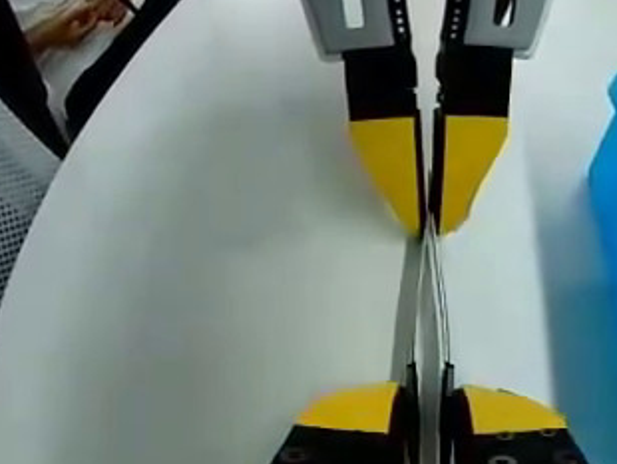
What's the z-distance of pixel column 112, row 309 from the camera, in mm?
159 mm

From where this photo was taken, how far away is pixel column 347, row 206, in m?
0.165 m

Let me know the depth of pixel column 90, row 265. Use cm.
17.2 cm

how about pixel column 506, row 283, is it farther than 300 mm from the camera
no

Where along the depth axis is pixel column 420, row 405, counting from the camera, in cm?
12.1 cm

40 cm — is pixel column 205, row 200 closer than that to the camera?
yes

